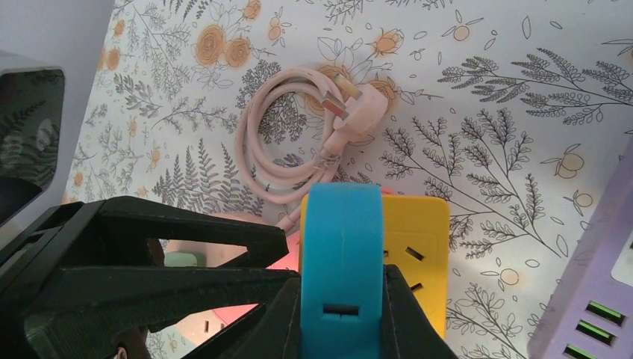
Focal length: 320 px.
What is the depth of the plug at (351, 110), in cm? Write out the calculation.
Physical span ≈ 5.0 cm
Opposite edges: (329, 153), (366, 84)
Span in pixels = √((366 - 329)² + (153 - 84)²) = 78 px
Depth = focal length × physical span / span in pixels = 320 × 5.0 / 78 = 20.5 cm
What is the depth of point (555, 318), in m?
0.152
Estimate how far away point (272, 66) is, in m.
0.273
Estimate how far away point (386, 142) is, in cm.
21.9
